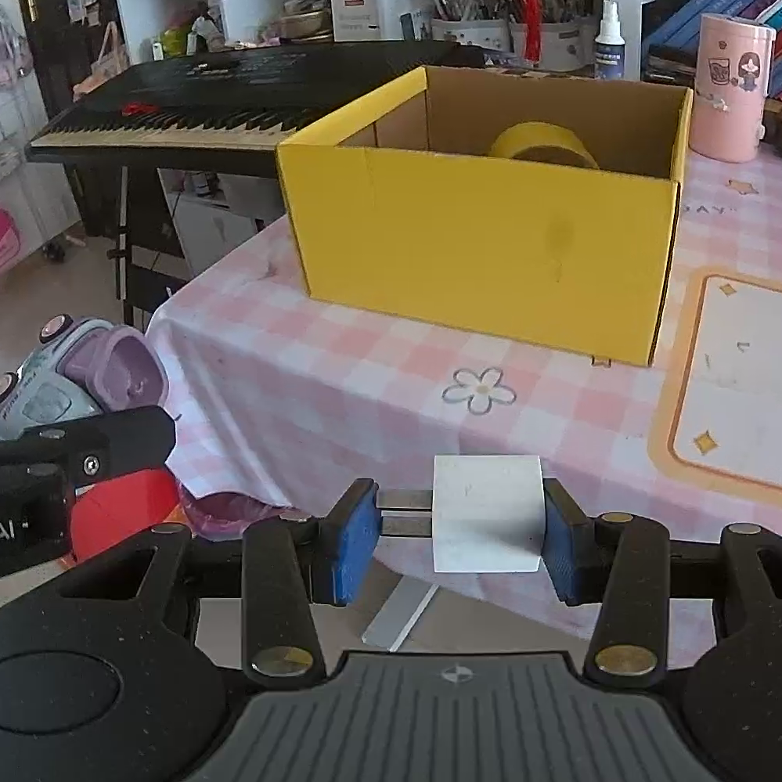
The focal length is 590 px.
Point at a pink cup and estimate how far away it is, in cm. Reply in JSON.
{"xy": [732, 90], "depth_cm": 52.1}
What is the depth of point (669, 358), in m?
0.33
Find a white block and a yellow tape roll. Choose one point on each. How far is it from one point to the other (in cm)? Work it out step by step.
White block: pixel (486, 513), depth ~ 12.0 cm
Yellow tape roll: pixel (541, 148), depth ~ 40.4 cm
Difference across the image ~ 19.1 cm
Depth difference = 40.4 - 12.0 = 28.4 cm
Distance = sqrt(difference across the image**2 + depth difference**2) = sqrt(19.1**2 + 28.4**2) = 34.2 cm
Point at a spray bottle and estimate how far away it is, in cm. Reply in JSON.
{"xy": [609, 38], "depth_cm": 55.0}
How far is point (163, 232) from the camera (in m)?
1.91
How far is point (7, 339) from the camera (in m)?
1.70
